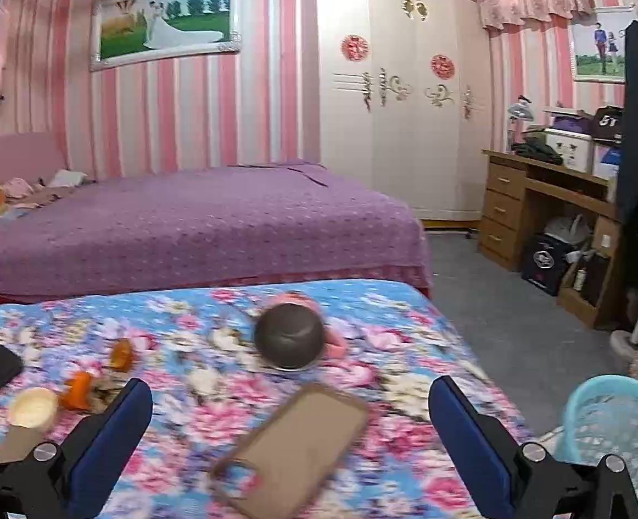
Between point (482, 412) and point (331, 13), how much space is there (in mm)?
2589

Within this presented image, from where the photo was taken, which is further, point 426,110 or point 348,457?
point 426,110

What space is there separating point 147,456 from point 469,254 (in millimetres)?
2359

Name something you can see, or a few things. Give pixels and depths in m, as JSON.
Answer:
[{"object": "flat tan phone case", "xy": [294, 454], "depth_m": 0.239}, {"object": "tipped pink mug", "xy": [291, 336], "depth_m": 0.360}, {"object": "small cream cup", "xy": [33, 407], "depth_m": 0.230}]

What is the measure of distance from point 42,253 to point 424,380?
114.0 cm

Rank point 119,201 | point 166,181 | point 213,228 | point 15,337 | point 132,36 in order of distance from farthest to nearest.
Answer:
point 132,36 > point 166,181 > point 119,201 > point 213,228 > point 15,337

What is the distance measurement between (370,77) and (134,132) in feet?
6.451

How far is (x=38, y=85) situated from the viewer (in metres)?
1.878

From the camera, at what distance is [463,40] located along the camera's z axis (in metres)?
2.272

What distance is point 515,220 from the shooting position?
189.3 centimetres

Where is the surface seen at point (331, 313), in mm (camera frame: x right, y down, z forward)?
(17, 70, 437)

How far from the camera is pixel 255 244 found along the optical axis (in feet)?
3.303

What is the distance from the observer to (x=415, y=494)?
0.664 ft

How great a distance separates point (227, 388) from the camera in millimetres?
310

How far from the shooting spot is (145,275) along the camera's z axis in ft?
3.098

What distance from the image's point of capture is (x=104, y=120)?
2.344 m

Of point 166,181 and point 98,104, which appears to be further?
point 98,104

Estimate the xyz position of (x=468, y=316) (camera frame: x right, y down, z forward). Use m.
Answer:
(0.692, 0.250, 1.442)
